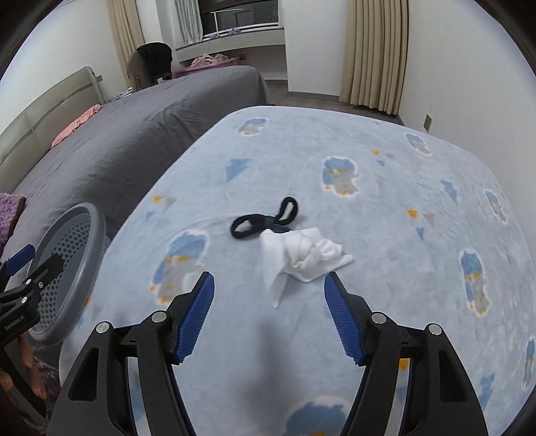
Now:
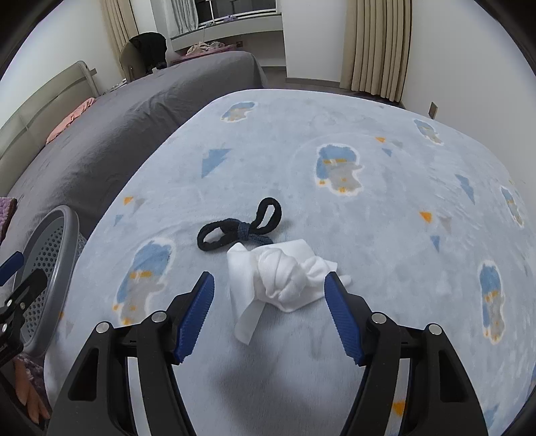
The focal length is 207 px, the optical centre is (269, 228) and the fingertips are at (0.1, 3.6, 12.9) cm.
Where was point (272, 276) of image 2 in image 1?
[296, 249]
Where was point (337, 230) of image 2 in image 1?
[341, 223]
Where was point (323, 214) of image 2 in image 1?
[329, 211]
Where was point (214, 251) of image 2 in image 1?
[244, 239]
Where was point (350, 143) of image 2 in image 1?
[350, 155]
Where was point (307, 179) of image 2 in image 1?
[316, 185]
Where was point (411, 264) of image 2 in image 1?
[400, 248]
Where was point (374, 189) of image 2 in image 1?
[369, 192]
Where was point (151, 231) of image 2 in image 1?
[185, 224]
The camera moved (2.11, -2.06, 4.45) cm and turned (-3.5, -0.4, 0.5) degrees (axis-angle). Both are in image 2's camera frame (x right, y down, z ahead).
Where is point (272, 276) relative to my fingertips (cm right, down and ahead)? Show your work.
Same point in image 1: (296, 249)
Lens distortion: small
Without the rotation = (296, 249) rotated by (3.5, 0.4, -0.5) degrees = (297, 236)
Shift in y = 236 − 276 = -40 px
Pixels from centre = 236 − 228 = 8 px
Depth = (focal length × move down − pixels from centre × move ahead) ÷ shift = (207 × (-2.06) − 8 × 4.45) ÷ (-40) = (-426.42 − 35.6) ÷ (-40) = -462.02 ÷ (-40) = 11.6 cm
Right of the camera = (x − centre x) × depth ÷ focal length = (272 − 269) × 11.6 ÷ 207 = 0.2 cm
Down from the camera = (y − centre y) × depth ÷ focal length = (276 − 228) × 11.6 ÷ 207 = 2.7 cm
From the fingertips = (right, down, depth) − fingertips = (0.2, 2.7, 11.6) − (0.1, 3.6, 12.9) = (0.1, -0.9, -1.3) cm
Between the fingers? maybe
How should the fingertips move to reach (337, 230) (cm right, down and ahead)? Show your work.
Same point in image 1: (341, 223)
Lens distortion: small
Without the rotation = (341, 223) rotated by (3.5, 0.4, -0.5) degrees = (343, 210)
Shift in y = 210 − 230 = -20 px
Pixels from centre = 210 − 228 = -18 px
Depth = (focal length × move down − pixels from centre × move ahead) ÷ shift = (207 × (-2.06) − (-18) × 4.45) ÷ (-20) = (-426.42 − (-80.1)) ÷ (-20) = -346.32 ÷ (-20) = 17.3 cm
Right of the camera ≈ 6.0 cm
Down from the camera ≈ 0.1 cm
From the fingertips = (right, down, depth) − fingertips = (6.0, 0.1, 17.3) − (0.1, 3.6, 12.9) = (5.9, -3.5, 4.4) cm
Between the fingers? no
